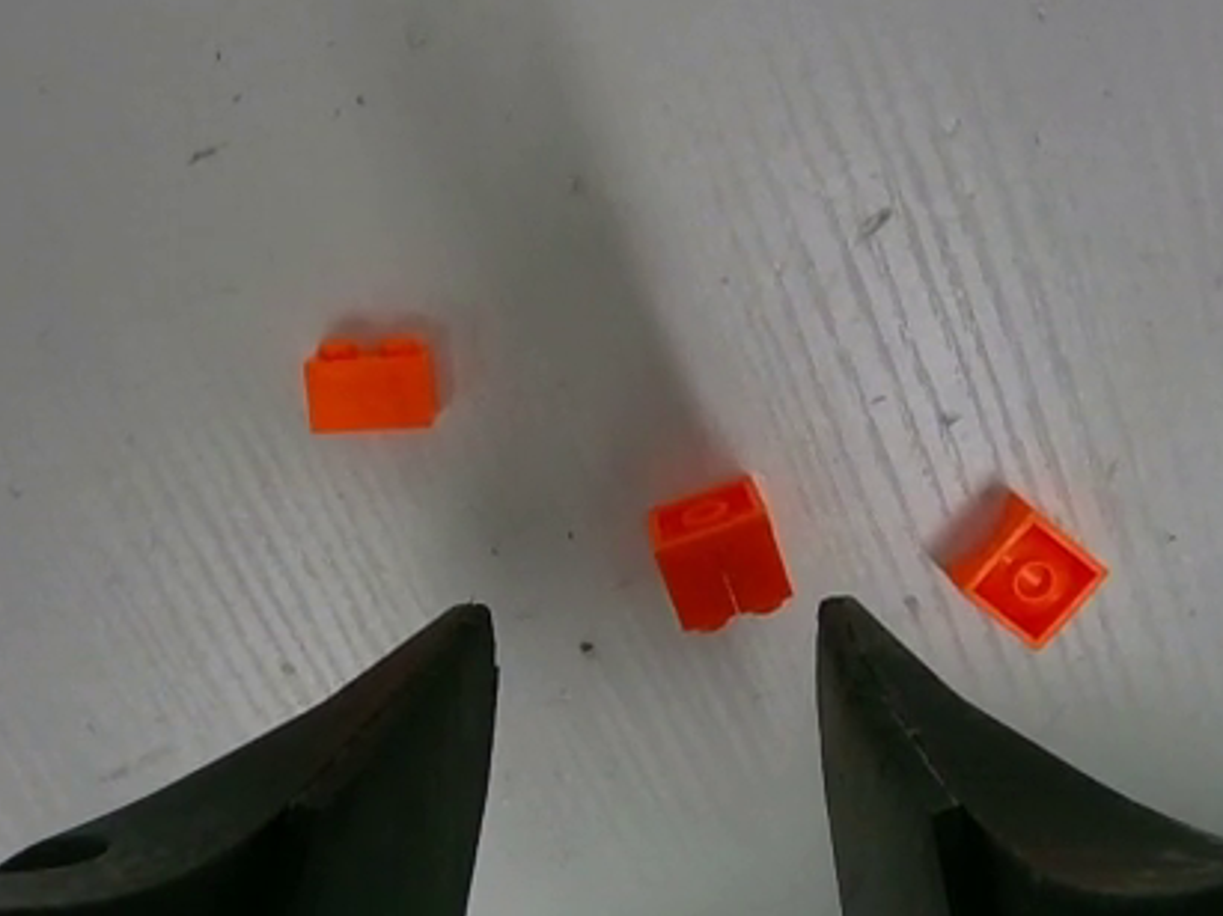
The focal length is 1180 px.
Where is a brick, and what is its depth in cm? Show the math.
Pixel: (721, 554)
Opposite edges: (696, 491), (741, 614)
Span in pixels = √((741 - 696)² + (614 - 491)²) = 131 px
Physical span ≈ 1.9 cm
Distance = focal length · physical span / span in pixels = 1180 · 1.9 / 131 = 17.1 cm
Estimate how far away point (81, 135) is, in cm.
14.7
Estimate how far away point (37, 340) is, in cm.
15.4
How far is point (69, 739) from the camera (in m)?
0.17
